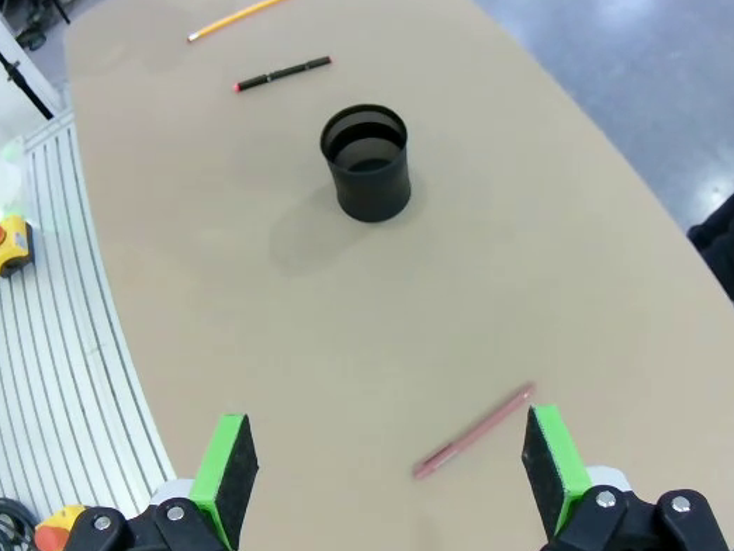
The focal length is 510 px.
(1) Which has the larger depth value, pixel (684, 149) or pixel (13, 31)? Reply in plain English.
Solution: I'd go with pixel (13, 31).
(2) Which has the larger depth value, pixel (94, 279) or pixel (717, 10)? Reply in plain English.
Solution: I'd go with pixel (717, 10).
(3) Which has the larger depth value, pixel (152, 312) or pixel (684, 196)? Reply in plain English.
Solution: I'd go with pixel (684, 196).
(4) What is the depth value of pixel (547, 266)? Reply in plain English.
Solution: It's 1.7 ft away.
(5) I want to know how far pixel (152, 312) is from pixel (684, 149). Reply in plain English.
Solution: About 6.0 ft.
